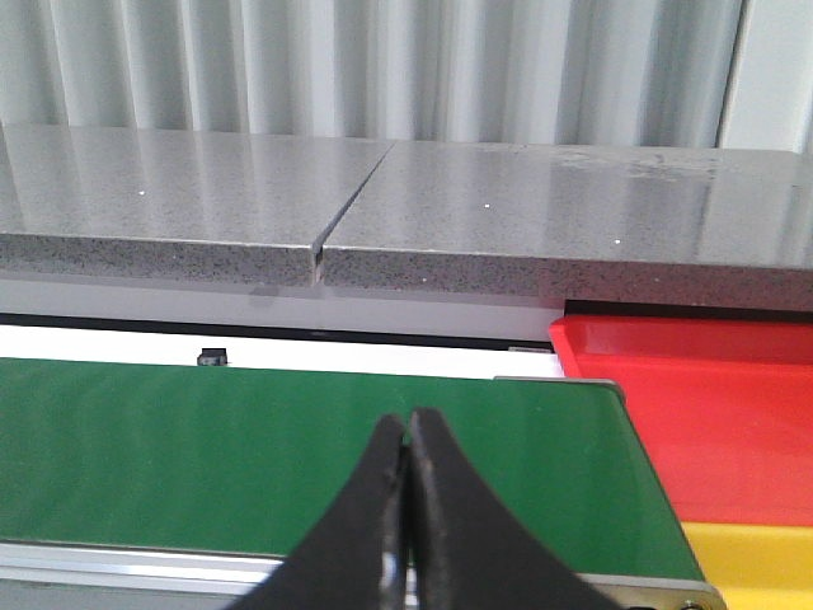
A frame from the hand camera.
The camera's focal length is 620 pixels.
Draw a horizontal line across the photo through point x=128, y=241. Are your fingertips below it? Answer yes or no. Yes.
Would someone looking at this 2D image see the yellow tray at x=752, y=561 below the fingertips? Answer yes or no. Yes.
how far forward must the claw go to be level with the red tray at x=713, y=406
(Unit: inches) Around 13.0 in.
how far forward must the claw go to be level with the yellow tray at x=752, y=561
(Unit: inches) Around 6.3 in.
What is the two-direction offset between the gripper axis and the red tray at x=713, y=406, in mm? 235 mm right, 185 mm down.
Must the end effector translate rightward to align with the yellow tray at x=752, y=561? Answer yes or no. Yes.
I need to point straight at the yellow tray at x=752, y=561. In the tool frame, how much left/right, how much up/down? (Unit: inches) 6.9 in right, 6.9 in down.
